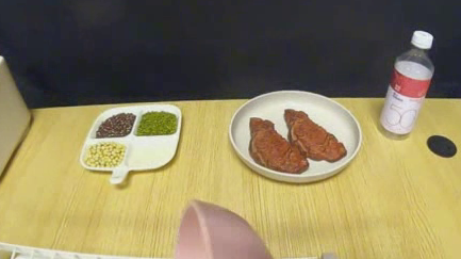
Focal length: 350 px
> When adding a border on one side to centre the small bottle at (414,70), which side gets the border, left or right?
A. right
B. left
A
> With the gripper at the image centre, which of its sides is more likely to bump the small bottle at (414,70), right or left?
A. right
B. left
A
